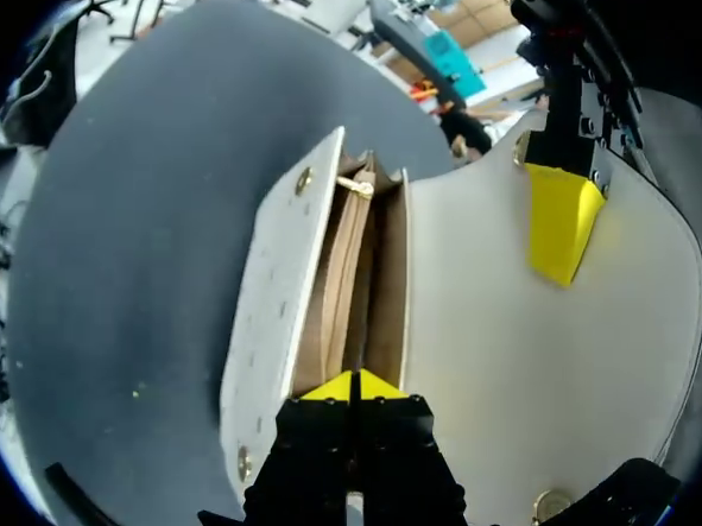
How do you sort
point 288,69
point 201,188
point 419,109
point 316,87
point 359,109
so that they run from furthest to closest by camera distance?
point 419,109 → point 359,109 → point 316,87 → point 288,69 → point 201,188

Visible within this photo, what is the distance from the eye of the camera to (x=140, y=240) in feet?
0.472

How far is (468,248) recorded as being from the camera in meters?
0.118

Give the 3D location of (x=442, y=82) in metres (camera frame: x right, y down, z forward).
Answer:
(0.450, -0.917, 0.967)

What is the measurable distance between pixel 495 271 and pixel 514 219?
0.085 ft

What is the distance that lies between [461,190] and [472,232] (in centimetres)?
2.7

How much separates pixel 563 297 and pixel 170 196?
26.0 cm

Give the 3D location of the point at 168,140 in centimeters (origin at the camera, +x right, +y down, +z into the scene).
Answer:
(-16.7, -11.5, 16.6)

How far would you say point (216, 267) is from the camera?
0.607 feet

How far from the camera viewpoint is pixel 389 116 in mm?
426

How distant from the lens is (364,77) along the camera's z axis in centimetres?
40.7

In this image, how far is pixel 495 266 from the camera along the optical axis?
0.103 metres

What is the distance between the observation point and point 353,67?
393 mm

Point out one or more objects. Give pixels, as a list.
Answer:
- brass clasp (364, 187)

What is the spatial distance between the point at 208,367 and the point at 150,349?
5.0cm

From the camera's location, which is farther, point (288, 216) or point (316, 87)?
point (316, 87)

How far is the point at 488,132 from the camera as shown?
1.545 metres

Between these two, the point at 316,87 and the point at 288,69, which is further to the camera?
the point at 316,87
